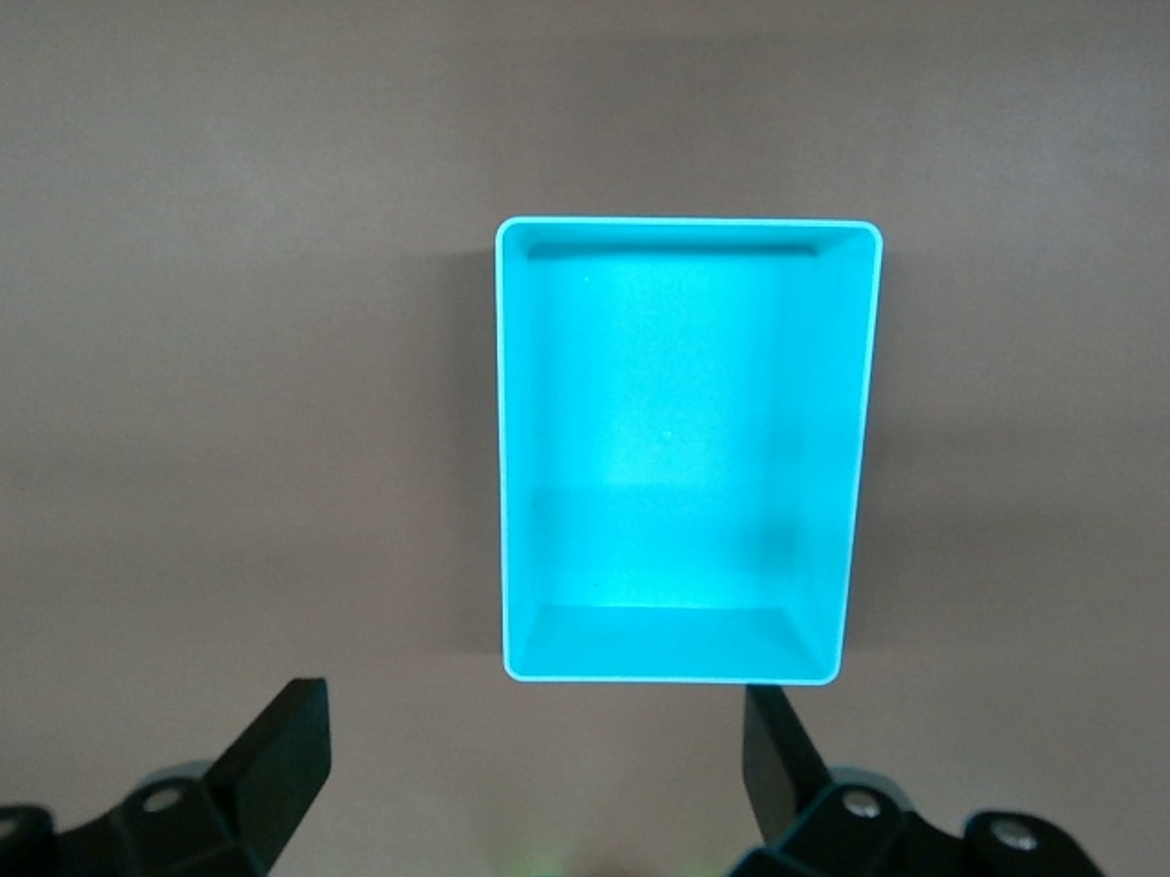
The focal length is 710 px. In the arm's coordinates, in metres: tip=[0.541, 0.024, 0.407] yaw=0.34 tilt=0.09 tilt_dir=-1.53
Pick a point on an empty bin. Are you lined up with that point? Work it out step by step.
Empty bin: at (686, 225)
Where the gripper would land: (583, 418)
Offset right in the picture ≈ 0.067 m
Offset up in the picture ≈ 0.134 m
Picture right, in the arm's axes = (cos(yaw), sin(yaw)) = (cos(0.34), sin(0.34)) = (0.943, 0.333)
Picture up, in the arm's axes = (-sin(yaw), cos(yaw)) = (-0.333, 0.943)
Move = offset right × picture right + offset up × picture up = 0.067 × (0.943, 0.333) + 0.134 × (-0.333, 0.943) = (0.019, 0.149) m
Goal = tip + move = (0.541, 0.024) + (0.019, 0.149) = (0.560, 0.173) m
Distance to move = √(0.019² + 0.149²) = 0.150 m
Lined up (within 0.02 m)? 0.150 ≥ 0.02, so no
